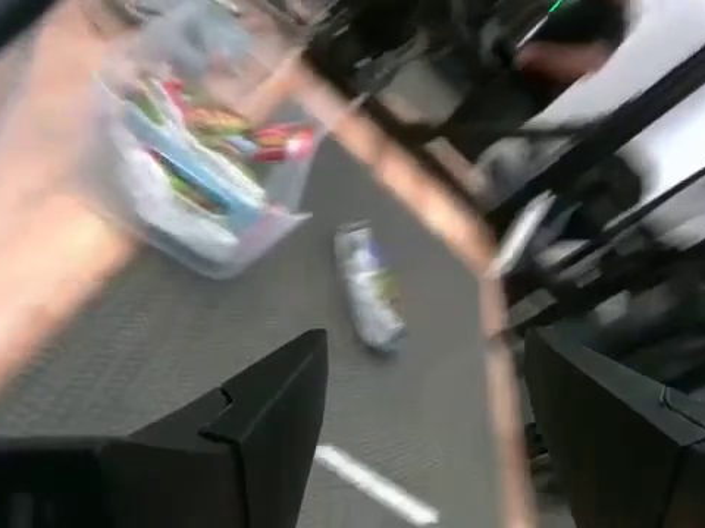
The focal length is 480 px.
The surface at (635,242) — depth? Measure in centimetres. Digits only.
82.3
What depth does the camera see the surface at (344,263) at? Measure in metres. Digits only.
0.446
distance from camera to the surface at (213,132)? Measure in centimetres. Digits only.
39.9
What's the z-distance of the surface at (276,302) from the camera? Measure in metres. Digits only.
0.362
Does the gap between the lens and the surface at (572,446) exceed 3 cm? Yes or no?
Yes
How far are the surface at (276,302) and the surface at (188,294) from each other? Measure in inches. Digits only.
2.7
